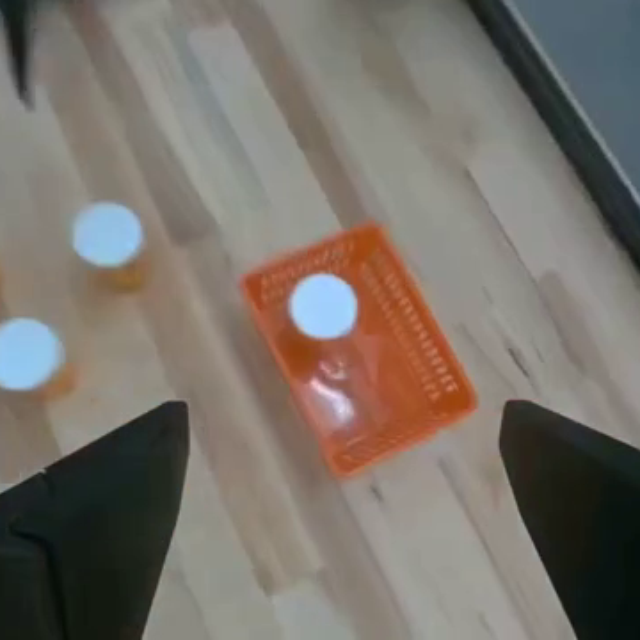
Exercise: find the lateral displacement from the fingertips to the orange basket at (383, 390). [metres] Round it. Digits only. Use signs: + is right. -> +0.06
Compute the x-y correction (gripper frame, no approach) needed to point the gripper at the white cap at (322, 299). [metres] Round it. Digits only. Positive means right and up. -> (+0.01, -0.06)
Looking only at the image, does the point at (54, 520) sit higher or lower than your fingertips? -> lower
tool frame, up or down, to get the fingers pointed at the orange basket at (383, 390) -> down
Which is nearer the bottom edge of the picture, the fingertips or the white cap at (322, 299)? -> the fingertips
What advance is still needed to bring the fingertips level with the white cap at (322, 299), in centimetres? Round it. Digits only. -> 27
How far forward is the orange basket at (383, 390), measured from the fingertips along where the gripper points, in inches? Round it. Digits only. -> 12
